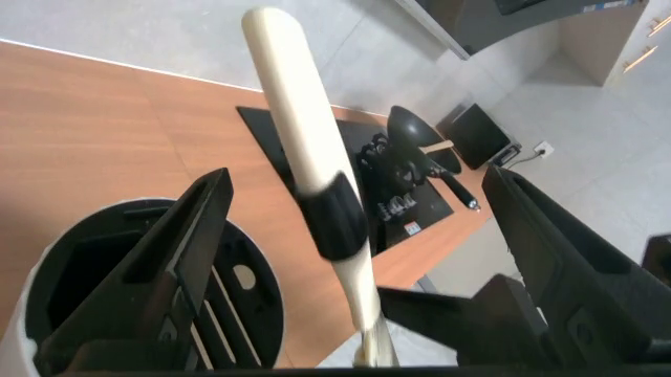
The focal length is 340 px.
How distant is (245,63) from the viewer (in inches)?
28.67

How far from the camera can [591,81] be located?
169.6 centimetres

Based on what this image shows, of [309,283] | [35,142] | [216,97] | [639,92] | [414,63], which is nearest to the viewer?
[35,142]

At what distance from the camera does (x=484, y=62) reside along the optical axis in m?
1.41

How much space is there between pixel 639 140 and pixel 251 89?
1777 millimetres

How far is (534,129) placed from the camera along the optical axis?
184.7cm

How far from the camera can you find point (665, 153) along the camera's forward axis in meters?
1.50

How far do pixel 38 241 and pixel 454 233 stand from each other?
1.01 m

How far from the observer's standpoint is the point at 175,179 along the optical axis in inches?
18.89

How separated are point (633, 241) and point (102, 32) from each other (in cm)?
203.3

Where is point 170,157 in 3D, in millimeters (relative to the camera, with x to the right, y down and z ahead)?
(-244, -51, 499)

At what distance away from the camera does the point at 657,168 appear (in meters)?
1.49

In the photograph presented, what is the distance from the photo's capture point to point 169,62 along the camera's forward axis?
635mm

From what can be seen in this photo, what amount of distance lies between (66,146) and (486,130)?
5.160 ft

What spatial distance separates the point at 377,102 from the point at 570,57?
117.2 centimetres

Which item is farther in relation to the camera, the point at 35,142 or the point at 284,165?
the point at 284,165

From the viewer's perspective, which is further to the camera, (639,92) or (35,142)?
(639,92)

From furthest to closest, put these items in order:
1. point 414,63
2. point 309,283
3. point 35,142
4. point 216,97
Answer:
point 414,63
point 216,97
point 309,283
point 35,142

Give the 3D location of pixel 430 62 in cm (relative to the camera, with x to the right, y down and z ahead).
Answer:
(33.8, -46.3, 120.2)

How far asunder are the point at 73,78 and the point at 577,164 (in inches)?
80.47

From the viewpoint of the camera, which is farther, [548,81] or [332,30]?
[548,81]

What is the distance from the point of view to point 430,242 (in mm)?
929

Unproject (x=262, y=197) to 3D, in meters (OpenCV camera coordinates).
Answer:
(-0.125, 0.009, 0.585)
